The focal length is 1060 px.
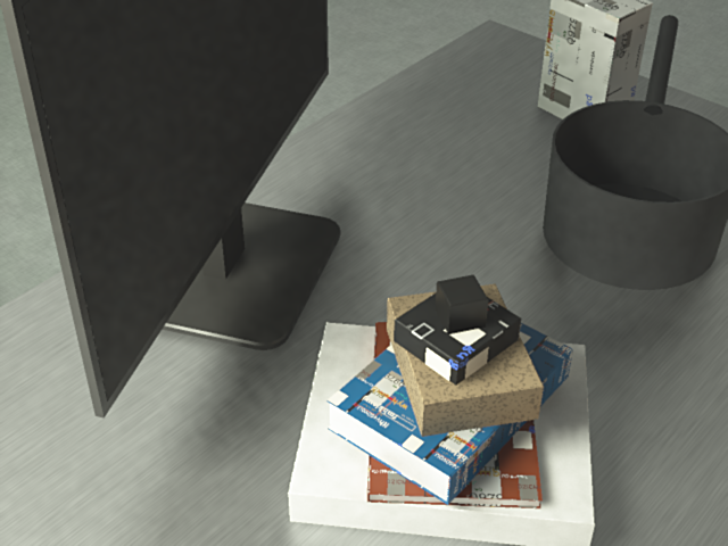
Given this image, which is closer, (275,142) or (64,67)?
(64,67)

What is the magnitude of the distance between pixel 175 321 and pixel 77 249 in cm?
30.4

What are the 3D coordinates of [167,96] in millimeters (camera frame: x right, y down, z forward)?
(-162, -146, 875)

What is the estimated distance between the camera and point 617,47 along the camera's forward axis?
4.199 feet

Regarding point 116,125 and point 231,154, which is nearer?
point 116,125

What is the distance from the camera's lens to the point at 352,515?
0.880 m

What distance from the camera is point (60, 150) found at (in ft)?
2.381

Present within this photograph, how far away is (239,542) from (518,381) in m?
0.266

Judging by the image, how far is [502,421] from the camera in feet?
2.837

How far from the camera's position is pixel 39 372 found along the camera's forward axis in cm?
102.9

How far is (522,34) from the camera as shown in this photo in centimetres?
157.4

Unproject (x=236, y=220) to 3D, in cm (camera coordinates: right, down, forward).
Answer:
(-13.5, -5.6, 111.8)

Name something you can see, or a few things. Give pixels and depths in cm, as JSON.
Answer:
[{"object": "monitor", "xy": [171, 167], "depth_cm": 90.8}, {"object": "box", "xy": [592, 52], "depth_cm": 130.5}, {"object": "cube", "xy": [461, 304], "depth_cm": 83.6}]

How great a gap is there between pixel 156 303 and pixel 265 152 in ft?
0.885

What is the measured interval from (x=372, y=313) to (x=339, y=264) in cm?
8.7

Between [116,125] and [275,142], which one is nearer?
[116,125]

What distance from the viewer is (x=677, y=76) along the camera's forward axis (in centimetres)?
281.8

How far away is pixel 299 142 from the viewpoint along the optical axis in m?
1.345
